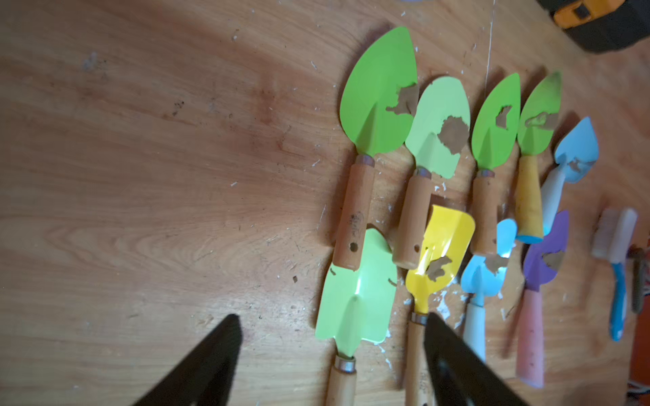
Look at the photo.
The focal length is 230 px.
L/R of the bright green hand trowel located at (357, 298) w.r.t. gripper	right
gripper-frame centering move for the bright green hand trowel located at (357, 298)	right 3 centimetres; down 8 centimetres
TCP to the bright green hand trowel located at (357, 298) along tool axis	9 centimetres
